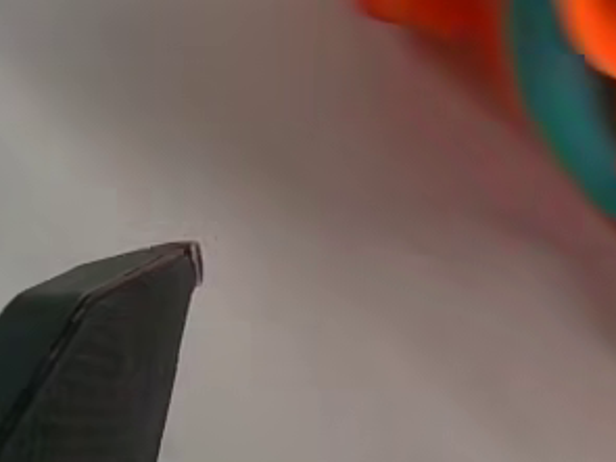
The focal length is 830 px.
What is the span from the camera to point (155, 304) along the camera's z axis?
9.2 centimetres

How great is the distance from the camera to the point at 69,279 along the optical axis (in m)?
0.086

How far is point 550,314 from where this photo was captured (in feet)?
0.607

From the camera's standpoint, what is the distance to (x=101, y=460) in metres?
0.077

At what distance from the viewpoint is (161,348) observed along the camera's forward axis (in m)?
0.094

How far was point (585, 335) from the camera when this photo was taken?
0.181 meters

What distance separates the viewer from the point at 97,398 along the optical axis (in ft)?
0.248

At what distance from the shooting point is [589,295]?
0.615 feet
